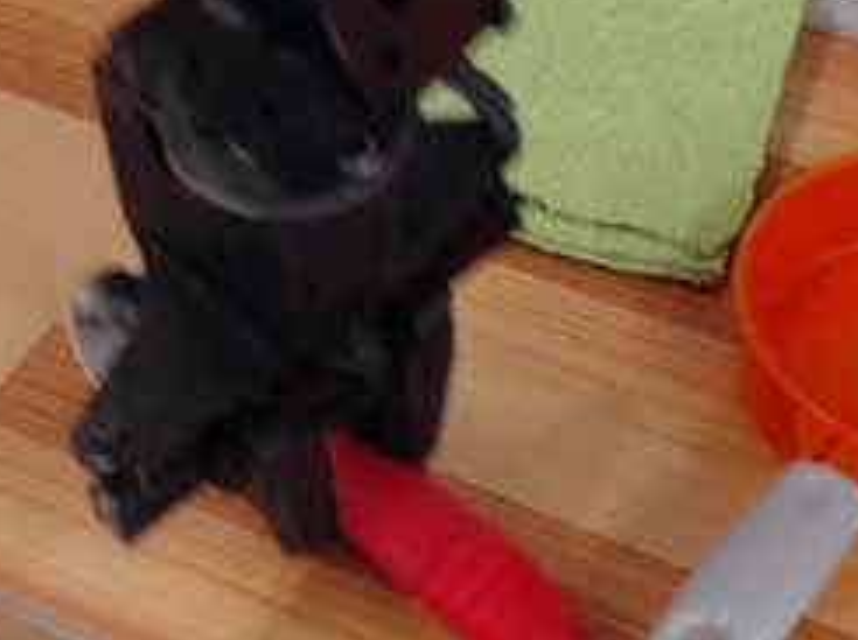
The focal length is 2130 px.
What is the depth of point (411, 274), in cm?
39.3
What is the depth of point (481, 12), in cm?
32.9
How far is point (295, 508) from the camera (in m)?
0.399
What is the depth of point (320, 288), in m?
0.361
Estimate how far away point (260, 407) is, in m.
0.378
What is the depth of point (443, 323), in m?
0.396
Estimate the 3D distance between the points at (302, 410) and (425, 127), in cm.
5.8
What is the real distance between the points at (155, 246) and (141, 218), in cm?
0.6
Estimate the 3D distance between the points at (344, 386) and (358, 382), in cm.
0.8
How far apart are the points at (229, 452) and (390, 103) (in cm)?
9.1
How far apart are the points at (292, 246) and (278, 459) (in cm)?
5.2
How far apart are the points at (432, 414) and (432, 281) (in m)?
0.038
